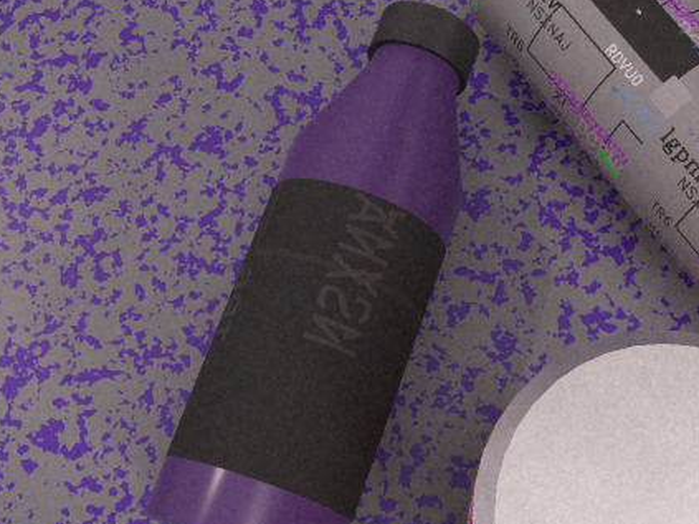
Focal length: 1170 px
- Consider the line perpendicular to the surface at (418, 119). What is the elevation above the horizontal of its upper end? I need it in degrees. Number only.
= 57
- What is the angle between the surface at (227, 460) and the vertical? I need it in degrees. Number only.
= 78
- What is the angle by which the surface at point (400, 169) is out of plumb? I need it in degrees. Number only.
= 68
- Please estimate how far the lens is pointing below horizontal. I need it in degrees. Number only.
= 70
